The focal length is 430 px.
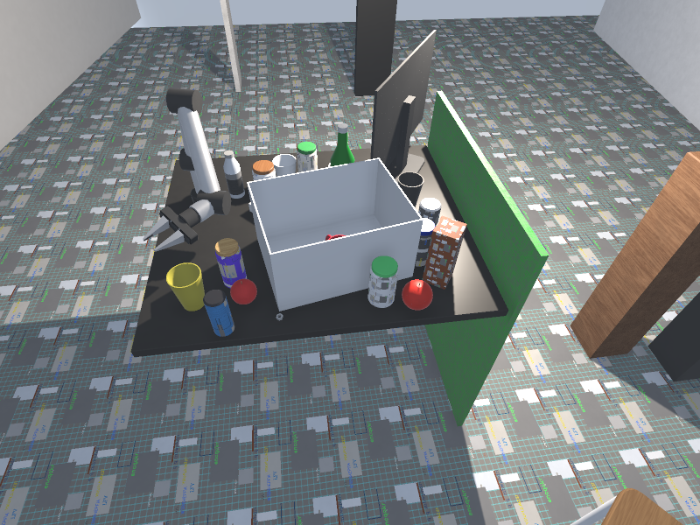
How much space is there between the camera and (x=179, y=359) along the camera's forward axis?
1.918 meters

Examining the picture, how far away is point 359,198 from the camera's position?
137.6cm

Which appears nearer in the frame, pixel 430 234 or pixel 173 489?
pixel 430 234

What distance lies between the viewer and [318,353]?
76.96 inches

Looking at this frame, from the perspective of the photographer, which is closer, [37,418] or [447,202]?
[447,202]

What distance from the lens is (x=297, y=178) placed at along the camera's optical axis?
1.242m

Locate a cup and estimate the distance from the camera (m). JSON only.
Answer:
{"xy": [284, 162], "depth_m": 1.559}

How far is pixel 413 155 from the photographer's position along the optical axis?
169.2cm

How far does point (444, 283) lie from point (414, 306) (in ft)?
0.444

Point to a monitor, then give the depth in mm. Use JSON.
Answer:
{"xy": [401, 110], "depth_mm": 1436}

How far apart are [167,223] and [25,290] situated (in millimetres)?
1522

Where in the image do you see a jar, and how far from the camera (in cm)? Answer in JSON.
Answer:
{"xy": [230, 261], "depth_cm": 113.1}

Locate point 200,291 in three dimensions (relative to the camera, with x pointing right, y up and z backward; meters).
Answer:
(-0.392, -0.077, -1.126)

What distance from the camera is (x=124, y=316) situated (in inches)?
81.62

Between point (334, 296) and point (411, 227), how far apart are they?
29.0cm

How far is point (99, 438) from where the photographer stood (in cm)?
167.1

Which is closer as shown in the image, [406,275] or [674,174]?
[406,275]

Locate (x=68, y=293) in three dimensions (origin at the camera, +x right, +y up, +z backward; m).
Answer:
(-1.419, -0.157, -2.162)

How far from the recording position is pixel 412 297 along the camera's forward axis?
112.8cm

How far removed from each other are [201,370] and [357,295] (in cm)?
102.5
